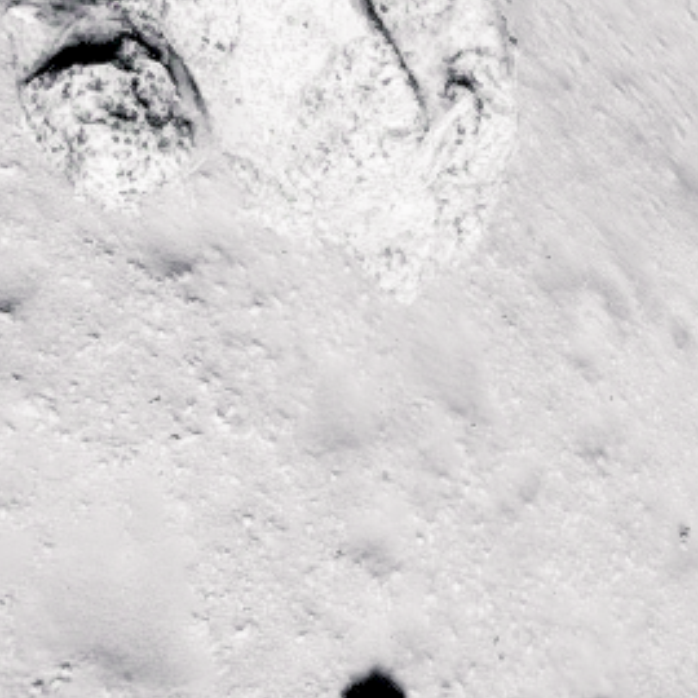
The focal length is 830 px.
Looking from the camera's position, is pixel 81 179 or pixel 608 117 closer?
pixel 81 179

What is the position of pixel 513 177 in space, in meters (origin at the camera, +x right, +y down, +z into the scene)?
(2.18, -2.26, 10.58)

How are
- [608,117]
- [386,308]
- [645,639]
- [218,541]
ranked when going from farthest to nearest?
[608,117] > [645,639] > [386,308] > [218,541]

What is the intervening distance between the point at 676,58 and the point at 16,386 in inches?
482

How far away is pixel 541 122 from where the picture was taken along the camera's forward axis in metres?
11.2

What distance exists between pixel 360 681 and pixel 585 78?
9.09 m

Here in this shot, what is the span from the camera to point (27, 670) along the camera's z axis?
6.06 metres

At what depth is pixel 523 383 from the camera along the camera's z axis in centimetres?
980

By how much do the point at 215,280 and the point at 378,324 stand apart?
1861mm

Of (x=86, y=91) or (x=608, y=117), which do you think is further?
(x=608, y=117)

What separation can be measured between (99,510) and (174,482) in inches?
25.1

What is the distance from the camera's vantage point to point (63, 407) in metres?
6.60

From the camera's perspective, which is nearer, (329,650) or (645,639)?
(329,650)

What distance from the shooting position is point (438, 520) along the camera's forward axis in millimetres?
8541

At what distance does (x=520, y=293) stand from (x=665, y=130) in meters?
5.18

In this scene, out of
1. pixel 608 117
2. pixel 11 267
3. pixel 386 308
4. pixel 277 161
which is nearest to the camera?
pixel 11 267

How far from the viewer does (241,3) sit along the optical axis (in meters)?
6.73

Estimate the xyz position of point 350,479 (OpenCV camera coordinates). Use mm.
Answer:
(51, 1242, 8014)

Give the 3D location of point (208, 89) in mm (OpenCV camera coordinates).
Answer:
(-1246, -2379, 7654)

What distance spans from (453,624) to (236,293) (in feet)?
12.9

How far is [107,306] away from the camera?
7002mm

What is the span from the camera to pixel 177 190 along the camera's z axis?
7.67 meters

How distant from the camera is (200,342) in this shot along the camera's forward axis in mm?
7409
